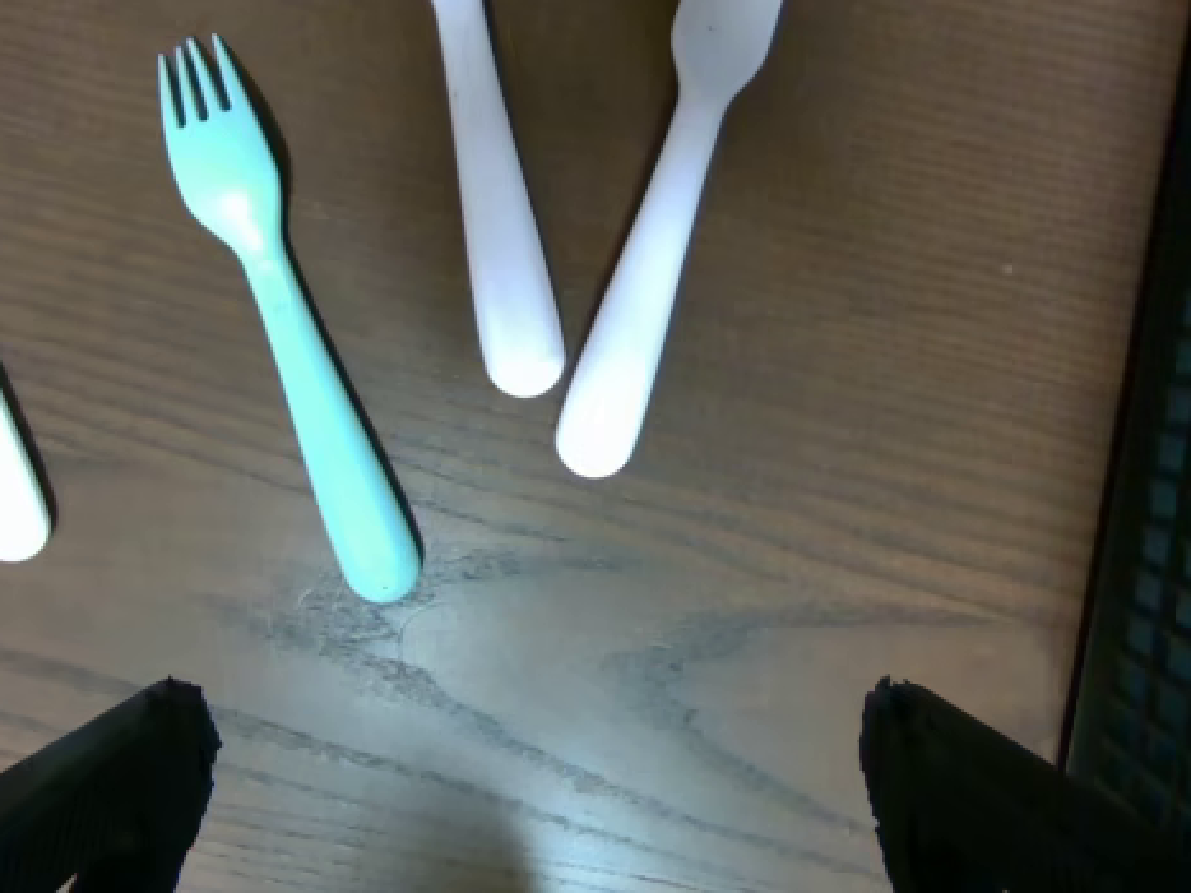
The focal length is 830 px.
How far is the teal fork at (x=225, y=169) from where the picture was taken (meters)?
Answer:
0.212 meters
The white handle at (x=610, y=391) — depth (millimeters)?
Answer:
227 millimeters
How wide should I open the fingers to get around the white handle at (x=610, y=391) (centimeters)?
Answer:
1.7 centimeters
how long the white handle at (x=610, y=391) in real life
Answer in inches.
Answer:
4.1 inches
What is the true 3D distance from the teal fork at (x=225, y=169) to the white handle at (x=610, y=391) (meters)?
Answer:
0.116 meters
